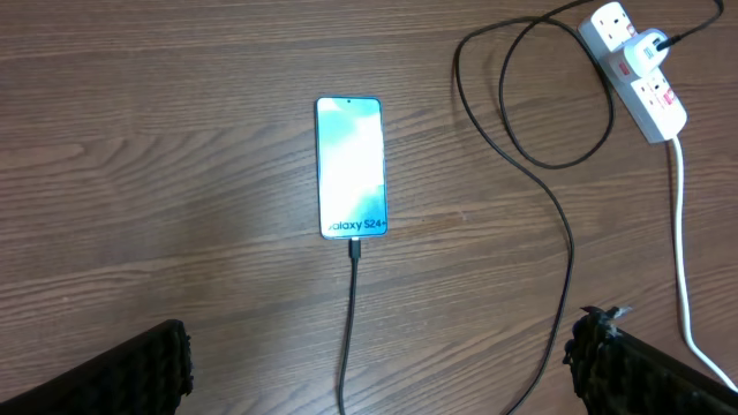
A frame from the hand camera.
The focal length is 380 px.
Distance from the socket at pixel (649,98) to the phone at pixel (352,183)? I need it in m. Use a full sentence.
The estimated distance from the socket at pixel (649,98) to the phone at pixel (352,183) is 0.436 m.

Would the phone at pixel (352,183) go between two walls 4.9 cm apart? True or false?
false

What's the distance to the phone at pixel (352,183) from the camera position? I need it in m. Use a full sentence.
The z-distance from the camera to the phone at pixel (352,183) is 0.420 m.

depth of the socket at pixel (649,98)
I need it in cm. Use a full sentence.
In this image, the depth of the socket at pixel (649,98) is roughly 51.4 cm.

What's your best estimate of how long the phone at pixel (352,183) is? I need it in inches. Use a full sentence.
In the real world, the longest dimension of the phone at pixel (352,183) is about 6.2 in.

